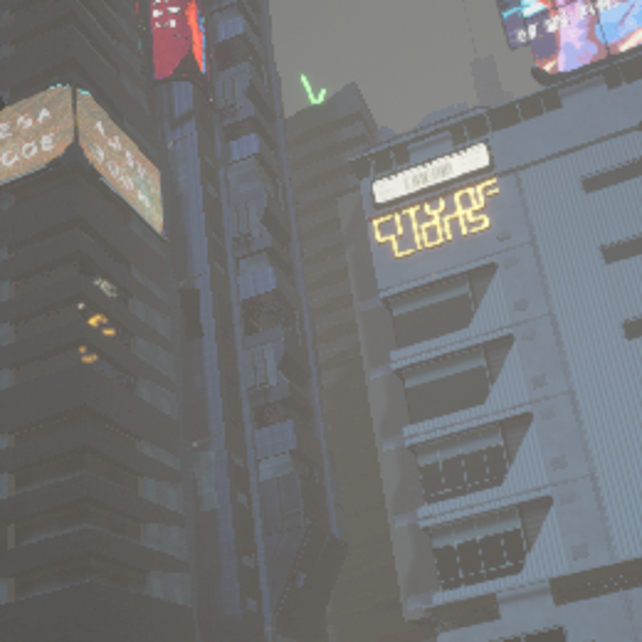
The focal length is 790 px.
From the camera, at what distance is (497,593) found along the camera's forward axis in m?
46.0

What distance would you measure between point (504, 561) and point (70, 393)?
2697cm

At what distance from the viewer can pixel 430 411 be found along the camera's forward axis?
54.8m

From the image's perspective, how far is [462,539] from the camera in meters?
49.4

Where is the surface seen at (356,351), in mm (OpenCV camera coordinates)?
(3663, 3302, 77396)

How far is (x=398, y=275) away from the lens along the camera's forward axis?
6058 cm

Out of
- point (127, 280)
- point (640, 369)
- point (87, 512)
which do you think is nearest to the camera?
point (87, 512)

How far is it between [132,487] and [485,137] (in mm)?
37018

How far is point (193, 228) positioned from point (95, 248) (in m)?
10.3

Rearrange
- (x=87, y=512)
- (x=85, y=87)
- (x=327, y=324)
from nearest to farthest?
(x=87, y=512)
(x=85, y=87)
(x=327, y=324)

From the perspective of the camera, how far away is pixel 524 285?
55779 millimetres

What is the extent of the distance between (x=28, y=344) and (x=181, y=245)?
15104 millimetres

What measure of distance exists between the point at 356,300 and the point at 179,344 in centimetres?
1592

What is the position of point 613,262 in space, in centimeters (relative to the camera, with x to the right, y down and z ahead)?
(2000, -389, 5370)

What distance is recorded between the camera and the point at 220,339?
2169 inches

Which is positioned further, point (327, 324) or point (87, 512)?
point (327, 324)

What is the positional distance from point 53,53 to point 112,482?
28615 mm

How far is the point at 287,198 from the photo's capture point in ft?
221

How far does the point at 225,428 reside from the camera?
51085 millimetres

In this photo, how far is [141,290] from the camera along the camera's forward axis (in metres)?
53.7

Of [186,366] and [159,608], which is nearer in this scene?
[159,608]

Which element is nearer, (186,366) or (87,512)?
(87,512)

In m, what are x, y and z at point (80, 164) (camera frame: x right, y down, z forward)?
(-13.56, -8.38, 52.82)
